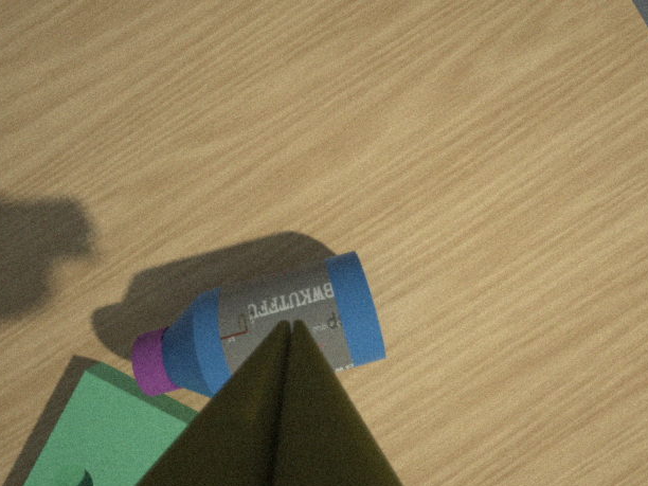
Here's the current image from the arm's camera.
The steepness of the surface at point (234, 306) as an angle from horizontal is 42°.
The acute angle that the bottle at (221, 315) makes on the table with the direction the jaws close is 14°.
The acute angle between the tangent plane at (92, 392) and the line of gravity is 90°.
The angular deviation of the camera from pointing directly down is 0°.
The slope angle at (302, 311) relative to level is 19°.
